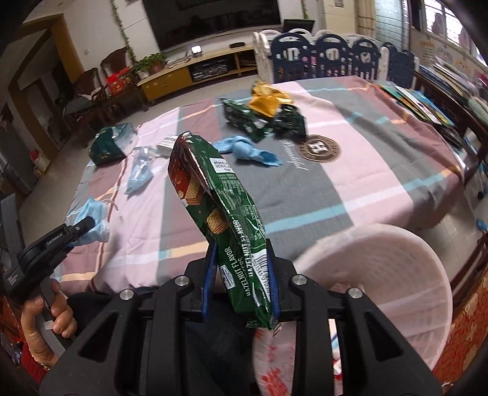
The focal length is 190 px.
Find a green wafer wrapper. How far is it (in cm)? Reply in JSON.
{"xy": [218, 204], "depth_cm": 9.8}
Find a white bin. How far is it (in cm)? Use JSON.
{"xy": [384, 274], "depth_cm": 23.2}
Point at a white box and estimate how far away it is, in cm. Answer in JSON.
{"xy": [166, 144], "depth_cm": 37.5}
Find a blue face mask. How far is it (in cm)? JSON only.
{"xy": [94, 207], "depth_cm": 22.9}
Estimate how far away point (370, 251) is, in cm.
22.1
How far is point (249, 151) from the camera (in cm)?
31.6
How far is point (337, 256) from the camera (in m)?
0.20
